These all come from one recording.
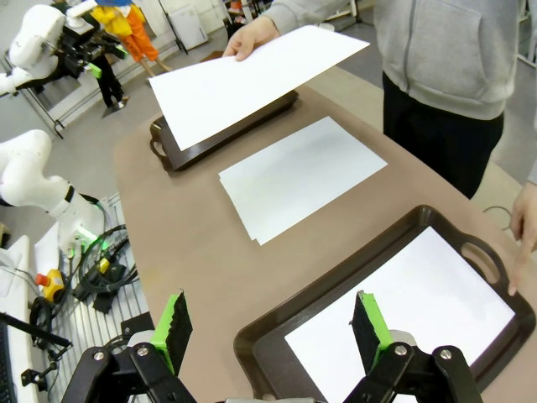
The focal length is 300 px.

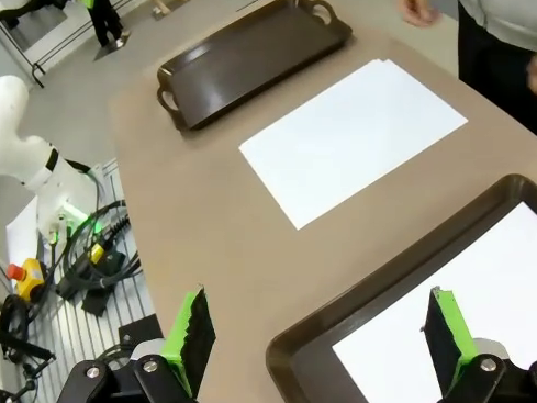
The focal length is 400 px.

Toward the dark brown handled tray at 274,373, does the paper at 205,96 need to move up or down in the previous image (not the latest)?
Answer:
Down
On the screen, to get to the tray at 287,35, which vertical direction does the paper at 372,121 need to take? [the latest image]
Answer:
Up
